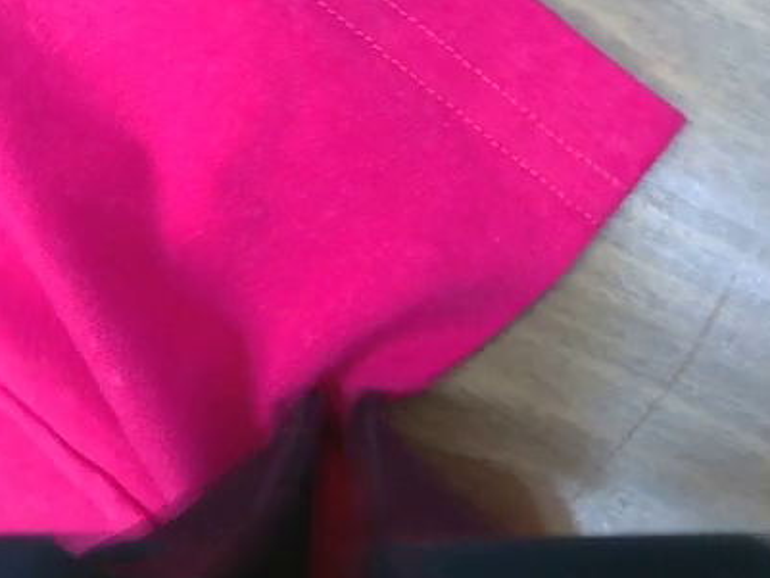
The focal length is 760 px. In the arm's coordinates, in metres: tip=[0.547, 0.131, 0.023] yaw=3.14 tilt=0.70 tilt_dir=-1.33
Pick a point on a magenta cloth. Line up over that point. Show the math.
Magenta cloth: pixel (144, 143)
Going straight down, the gripper lands at: (337, 406)
Gap right in the picture ≈ -0.036 m
Gap up in the picture ≈ 0.052 m
Picture right, in the arm's axes = (cos(yaw), sin(yaw)) = (cos(3.14), sin(3.14)) = (-1.000, 0.002)
Picture up, in the arm's axes = (-sin(yaw), cos(yaw)) = (-0.002, -1.000)
Move = gap right × picture right + gap up × picture up = -0.036 × (-1.000, 0.002) + 0.052 × (-0.002, -1.000) = (0.036, -0.052) m
Target = tip + move = (0.547, 0.131) + (0.036, -0.052) = (0.583, 0.079) m
Length of the move = √(0.036² + (-0.052)²) = 0.063 m
Lined up to begin with (within 0.02 m)? 0.063 ≥ 0.02, so no
